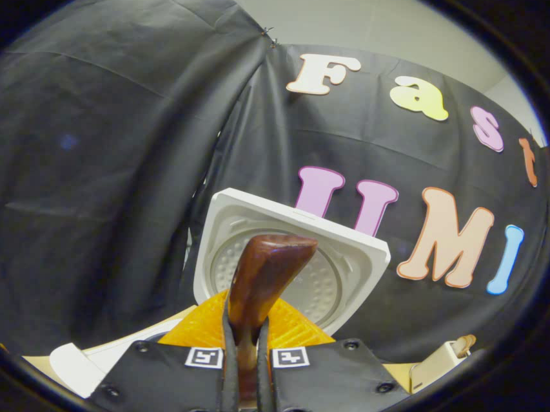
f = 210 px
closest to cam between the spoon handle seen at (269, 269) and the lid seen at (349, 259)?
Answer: The spoon handle
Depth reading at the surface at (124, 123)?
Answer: About 45.2 centimetres
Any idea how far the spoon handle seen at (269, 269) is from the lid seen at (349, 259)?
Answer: About 15.8 centimetres
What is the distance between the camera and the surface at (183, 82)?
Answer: About 49.9 centimetres
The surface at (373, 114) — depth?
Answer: About 59.6 centimetres
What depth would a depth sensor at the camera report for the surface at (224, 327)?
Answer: About 8.5 centimetres
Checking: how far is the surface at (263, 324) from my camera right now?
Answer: About 9.1 centimetres
